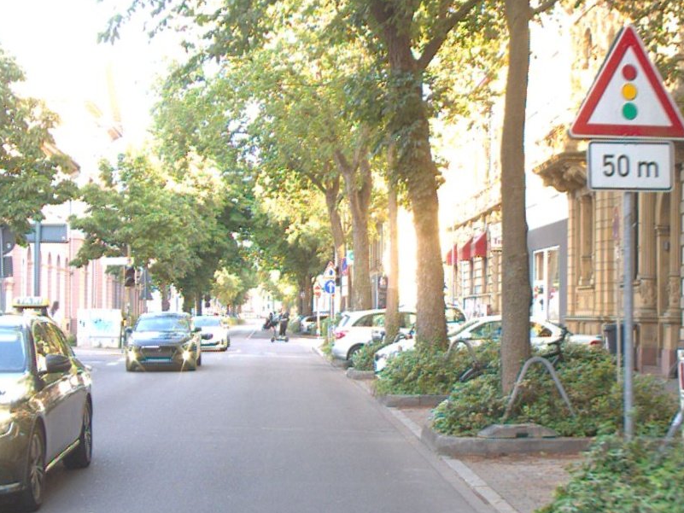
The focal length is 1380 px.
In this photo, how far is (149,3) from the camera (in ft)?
53.2

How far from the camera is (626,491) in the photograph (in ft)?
26.7

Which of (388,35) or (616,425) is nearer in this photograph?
(616,425)

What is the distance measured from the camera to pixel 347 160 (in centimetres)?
4055

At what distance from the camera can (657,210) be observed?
30.0 meters

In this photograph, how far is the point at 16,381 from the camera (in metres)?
10.8

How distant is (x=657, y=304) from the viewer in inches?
1185

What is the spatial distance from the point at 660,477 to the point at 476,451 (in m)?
6.27

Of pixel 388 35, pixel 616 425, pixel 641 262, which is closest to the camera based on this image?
pixel 616 425

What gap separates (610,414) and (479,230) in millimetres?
39310

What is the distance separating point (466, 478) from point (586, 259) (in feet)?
82.3

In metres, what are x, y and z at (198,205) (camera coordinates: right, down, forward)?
(-8.04, -2.74, 77.50)

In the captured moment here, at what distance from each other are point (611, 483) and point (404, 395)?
517 inches

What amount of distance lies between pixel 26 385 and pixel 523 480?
4718 millimetres

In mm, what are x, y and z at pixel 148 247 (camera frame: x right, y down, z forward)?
(-8223, -344, 58556)

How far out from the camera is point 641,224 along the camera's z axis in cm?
3035

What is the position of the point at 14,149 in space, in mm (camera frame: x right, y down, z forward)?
(-6831, -2112, 28749)

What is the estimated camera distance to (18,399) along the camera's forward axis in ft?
33.9

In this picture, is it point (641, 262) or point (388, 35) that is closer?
point (388, 35)

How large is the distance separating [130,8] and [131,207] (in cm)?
4118

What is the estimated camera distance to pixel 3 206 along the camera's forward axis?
93.7 ft

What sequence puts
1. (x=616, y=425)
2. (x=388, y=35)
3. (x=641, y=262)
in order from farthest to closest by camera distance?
(x=641, y=262) > (x=388, y=35) > (x=616, y=425)
